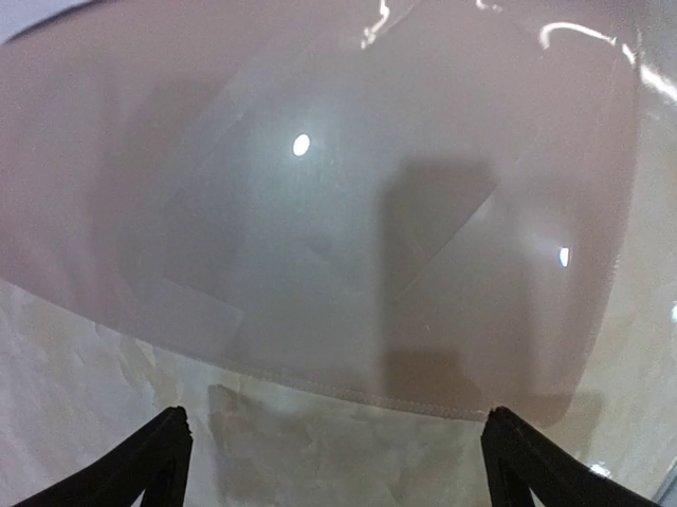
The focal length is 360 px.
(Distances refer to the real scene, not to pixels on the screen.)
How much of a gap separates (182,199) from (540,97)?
0.369 ft

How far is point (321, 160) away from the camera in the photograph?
0.098 meters

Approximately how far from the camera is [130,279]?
0.356 feet

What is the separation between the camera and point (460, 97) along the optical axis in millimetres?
91

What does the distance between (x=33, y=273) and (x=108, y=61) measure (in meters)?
0.091

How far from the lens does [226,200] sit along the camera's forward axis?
10.2 cm

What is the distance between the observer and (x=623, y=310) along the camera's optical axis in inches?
3.69

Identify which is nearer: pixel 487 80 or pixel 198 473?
pixel 487 80

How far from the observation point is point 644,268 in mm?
91

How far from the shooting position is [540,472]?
61mm

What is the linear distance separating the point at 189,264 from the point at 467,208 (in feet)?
0.275

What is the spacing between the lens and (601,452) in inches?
3.96

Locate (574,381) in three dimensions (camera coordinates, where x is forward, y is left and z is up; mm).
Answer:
(98, -81, -46)

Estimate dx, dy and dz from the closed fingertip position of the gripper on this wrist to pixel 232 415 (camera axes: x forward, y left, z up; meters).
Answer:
(0.019, 0.036, -0.005)

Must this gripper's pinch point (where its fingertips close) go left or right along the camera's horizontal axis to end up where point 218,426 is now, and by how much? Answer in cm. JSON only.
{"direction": "left", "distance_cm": 4.2}

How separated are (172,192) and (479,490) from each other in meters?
0.151

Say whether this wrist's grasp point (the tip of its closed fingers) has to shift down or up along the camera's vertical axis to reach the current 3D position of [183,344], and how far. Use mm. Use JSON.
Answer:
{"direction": "up", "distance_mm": 21}

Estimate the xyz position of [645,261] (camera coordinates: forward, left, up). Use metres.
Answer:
(0.091, -0.105, -0.005)

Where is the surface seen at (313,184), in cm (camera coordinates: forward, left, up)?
(9.9, 0.6, 1.8)

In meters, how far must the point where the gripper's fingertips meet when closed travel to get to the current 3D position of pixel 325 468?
0.031

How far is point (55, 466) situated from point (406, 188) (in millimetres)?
224

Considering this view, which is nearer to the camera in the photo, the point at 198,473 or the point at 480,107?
the point at 480,107

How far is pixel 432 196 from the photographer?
9.6 cm

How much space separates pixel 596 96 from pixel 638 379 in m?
0.103
